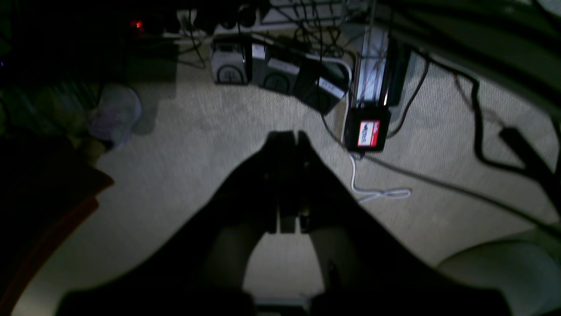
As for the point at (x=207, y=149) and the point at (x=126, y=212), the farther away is the point at (x=126, y=212).
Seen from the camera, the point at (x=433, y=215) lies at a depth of 62 centimetres.
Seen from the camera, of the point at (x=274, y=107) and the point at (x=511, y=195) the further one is the point at (x=511, y=195).
